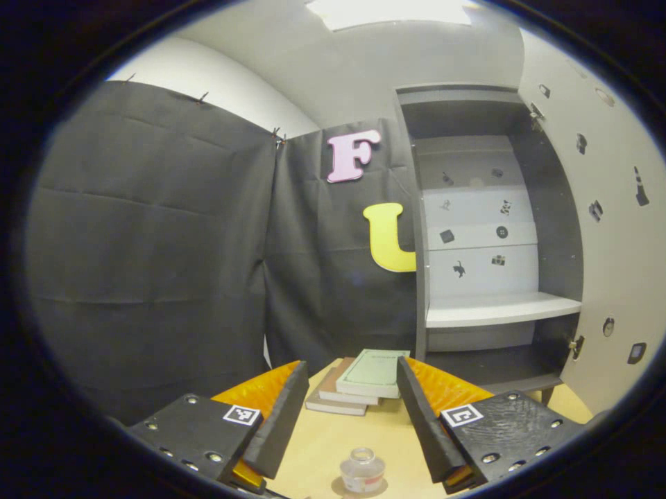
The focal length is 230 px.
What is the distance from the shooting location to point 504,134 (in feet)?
1.72

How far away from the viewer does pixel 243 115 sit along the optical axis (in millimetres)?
1427

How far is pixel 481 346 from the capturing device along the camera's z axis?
53.0 cm

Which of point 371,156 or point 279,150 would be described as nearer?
point 371,156

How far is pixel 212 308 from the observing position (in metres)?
0.83

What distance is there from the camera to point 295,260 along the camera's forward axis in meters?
1.06

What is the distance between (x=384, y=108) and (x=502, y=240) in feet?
8.43

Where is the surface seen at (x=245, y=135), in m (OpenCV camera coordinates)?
(-0.528, -0.758, 1.078)

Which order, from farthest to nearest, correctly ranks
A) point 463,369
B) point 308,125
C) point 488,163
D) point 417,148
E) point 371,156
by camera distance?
point 308,125 > point 371,156 > point 417,148 > point 488,163 > point 463,369

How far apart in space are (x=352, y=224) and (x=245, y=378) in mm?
1018

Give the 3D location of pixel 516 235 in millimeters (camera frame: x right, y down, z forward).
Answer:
(574, -52, 523)

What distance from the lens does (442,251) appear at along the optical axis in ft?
2.12

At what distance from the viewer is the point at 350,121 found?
256.6cm

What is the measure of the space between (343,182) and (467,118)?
68.6 cm

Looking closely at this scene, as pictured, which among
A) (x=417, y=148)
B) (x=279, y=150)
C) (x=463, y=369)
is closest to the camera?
(x=463, y=369)

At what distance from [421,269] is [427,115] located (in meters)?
0.51

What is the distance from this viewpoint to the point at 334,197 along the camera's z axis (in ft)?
3.46

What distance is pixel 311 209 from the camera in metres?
1.09

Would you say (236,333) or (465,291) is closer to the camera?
(465,291)

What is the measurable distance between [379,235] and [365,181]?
1.055 feet

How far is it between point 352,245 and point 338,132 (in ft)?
2.56

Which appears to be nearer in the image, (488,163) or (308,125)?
(488,163)

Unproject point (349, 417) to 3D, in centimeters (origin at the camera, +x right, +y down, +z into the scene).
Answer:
(3.4, 55.1, 46.5)
